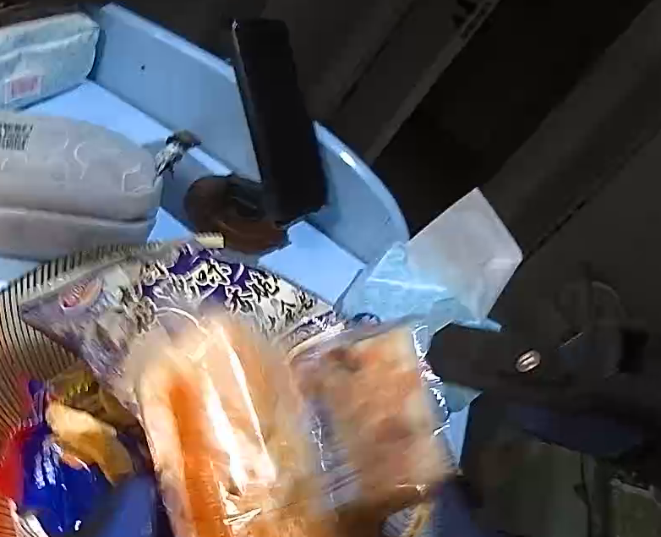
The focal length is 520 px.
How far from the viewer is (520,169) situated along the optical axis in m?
2.134

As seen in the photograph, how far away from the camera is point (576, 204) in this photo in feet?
5.857

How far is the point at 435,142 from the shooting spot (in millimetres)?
2460

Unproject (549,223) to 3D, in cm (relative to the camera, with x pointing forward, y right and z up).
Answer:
(190.6, 85.0, 19.5)

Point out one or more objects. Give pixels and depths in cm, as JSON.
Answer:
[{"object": "desk", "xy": [146, 90], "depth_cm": 47.0}, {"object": "orange snack packet", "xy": [235, 479], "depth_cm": 14.4}]

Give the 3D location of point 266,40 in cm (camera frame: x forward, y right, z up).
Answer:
(37.4, -4.5, 17.8)

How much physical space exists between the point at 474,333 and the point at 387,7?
219.8 cm

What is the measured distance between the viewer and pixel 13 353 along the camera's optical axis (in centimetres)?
19.2

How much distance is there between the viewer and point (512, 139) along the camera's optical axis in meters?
2.210

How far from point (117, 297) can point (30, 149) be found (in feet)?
0.392

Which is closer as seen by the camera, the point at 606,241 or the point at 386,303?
the point at 386,303

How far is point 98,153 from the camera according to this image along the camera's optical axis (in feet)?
0.909

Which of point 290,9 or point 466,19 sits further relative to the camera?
point 466,19

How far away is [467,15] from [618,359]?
5.501 ft

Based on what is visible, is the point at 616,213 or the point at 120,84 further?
the point at 616,213

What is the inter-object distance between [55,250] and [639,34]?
2246 millimetres

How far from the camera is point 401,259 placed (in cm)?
43.2

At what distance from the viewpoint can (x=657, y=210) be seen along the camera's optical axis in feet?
5.127
